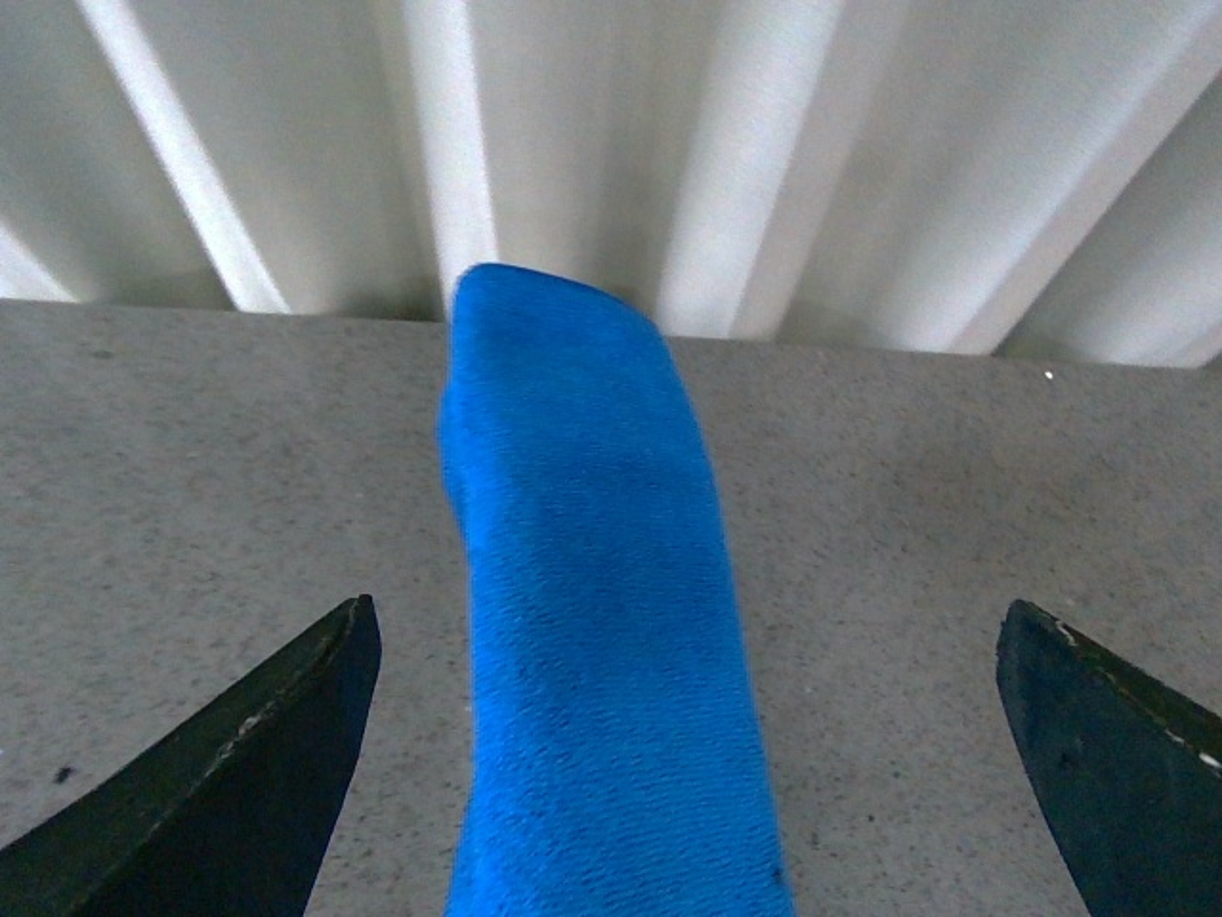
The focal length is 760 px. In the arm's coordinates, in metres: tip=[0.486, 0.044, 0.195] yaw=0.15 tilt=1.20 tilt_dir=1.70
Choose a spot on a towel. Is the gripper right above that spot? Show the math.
Towel: at (621, 797)
Where the gripper would land: (610, 862)
Offset right in the image: about 0.003 m
Offset up in the image: about 0.018 m
Image right, in the arm's axes = (cos(yaw), sin(yaw)) = (cos(0.15), sin(0.15)) = (0.989, 0.149)
Image up, in the arm's axes = (-sin(yaw), cos(yaw)) = (-0.149, 0.989)
Move = offset right * image right + offset up * image up = 0.003 * (0.989, 0.149) + 0.018 * (-0.149, 0.989) = (0.000, 0.018) m
Goal = tip + move = (0.486, 0.044) + (0.000, 0.018) = (0.486, 0.062) m
Distance to move = sqrt(0.000^2 + 0.018^2) = 0.018 m
Lined up (within 0.02 m)? 0.018 < 0.02, so yes
